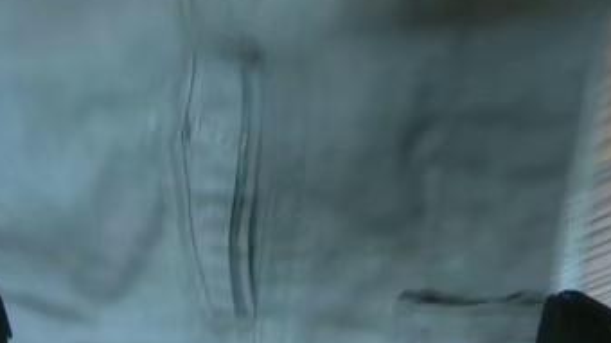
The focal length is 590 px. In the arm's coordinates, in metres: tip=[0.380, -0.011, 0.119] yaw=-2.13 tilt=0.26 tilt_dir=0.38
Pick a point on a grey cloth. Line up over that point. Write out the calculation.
Grey cloth: pixel (202, 124)
Going straight down, the gripper lands at: (346, 112)
Gap right in the image ≈ -0.055 m
Gap up in the image ≈ -0.010 m
Image right, in the arm's axes = (cos(yaw), sin(yaw)) = (cos(-2.13), sin(-2.13)) = (-0.531, -0.848)
Image up, in the arm's axes = (-sin(yaw), cos(yaw)) = (0.848, -0.531)
Move = gap right * image right + gap up * image up = -0.055 * (-0.531, -0.848) + (-0.010) * (0.848, -0.531) = (0.021, 0.052) m
Target = tip + move = (0.380, -0.011) + (0.021, 0.052) = (0.401, 0.041) m
Length of the move = sqrt(0.021^2 + 0.052^2) = 0.056 m
Lined up to begin with (within 0.02 m)? 0.056 >= 0.02, so no
